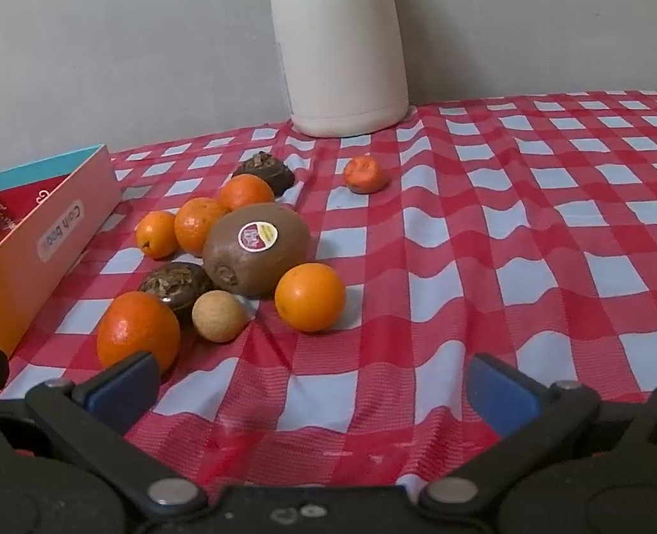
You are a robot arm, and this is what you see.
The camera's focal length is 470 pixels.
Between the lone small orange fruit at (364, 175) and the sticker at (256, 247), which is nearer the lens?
the sticker
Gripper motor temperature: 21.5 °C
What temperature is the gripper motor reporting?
21.5 °C
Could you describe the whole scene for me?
A red and white checkered cloth covers a table set against a plain grey wall. Several orange fruits and some brown, rounded items are gathered left of centre, with part of a colourful box at the left edge and a tall off-white container at the back. The dark jaws of a gripper with blue pads reach in from the bottom.
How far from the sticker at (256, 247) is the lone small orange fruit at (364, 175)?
13 cm
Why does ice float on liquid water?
Ice is less dense than liquid water because its molecules spread out into an open structure when it freezes.
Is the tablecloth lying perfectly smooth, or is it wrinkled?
It is wrinkled, with ripples and folds running across it.
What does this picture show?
A robot gripper faces a table with a checkered cloth, where a group of fruit-like items sits near a box and a pale container.
